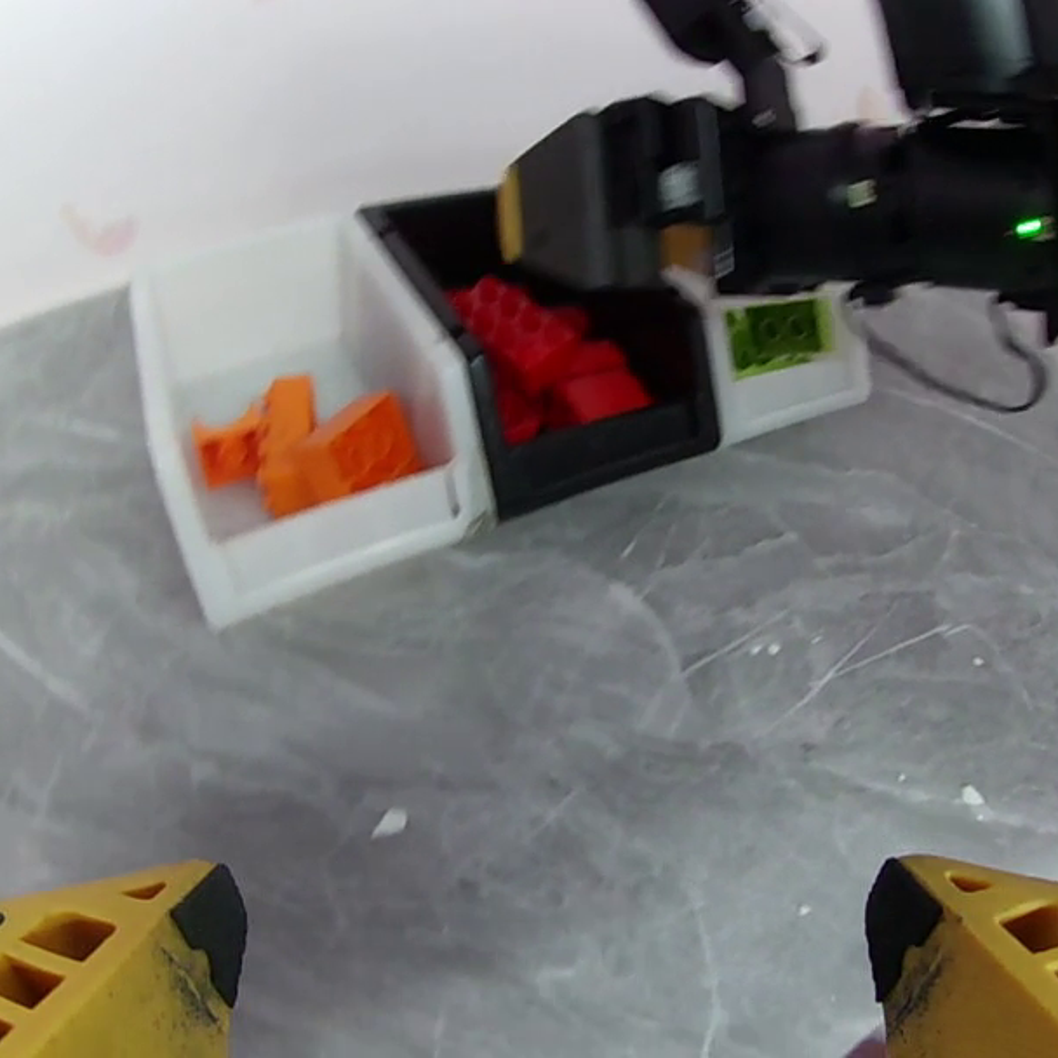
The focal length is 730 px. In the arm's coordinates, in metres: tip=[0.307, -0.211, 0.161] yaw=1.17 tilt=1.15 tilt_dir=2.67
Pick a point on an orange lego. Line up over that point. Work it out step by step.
Orange lego: at (361, 449)
Spot straight below the gripper: (490, 983)
Gap right in the image ≈ -0.065 m
Gap up in the image ≈ 0.192 m
Image right, in the arm's axes = (cos(yaw), sin(yaw)) = (cos(1.17), sin(1.17)) = (0.390, 0.921)
Image up, in the arm's axes = (-sin(yaw), cos(yaw)) = (-0.921, 0.390)
Move = gap right · image right + gap up · image up = -0.065 · (0.390, 0.921) + 0.192 · (-0.921, 0.390) = (-0.202, 0.015) m
New position = tip + move = (0.307, -0.211) + (-0.202, 0.015) = (0.105, -0.196) m
Distance to move = √((-0.202)² + 0.015²) = 0.203 m
Lined up already (within 0.02 m)? 0.203 ≥ 0.02, so no
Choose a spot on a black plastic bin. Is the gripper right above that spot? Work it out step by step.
Black plastic bin: at (442, 244)
Spot straight below the gripper: (490, 983)
Gap right in the image ≈ -0.051 m
Gap up in the image ≈ 0.341 m
Image right, in the arm's axes = (cos(yaw), sin(yaw)) = (cos(1.17), sin(1.17)) = (0.390, 0.921)
Image up, in the arm's axes = (-sin(yaw), cos(yaw)) = (-0.921, 0.390)
Move = gap right · image right + gap up · image up = -0.051 · (0.390, 0.921) + 0.341 · (-0.921, 0.390) = (-0.334, 0.086) m
New position = tip + move = (0.307, -0.211) + (-0.334, 0.086) = (-0.027, -0.125) m
Distance to move = √((-0.334)² + 0.086²) = 0.345 m
Lined up (within 0.02 m)? 0.345 ≥ 0.02, so no
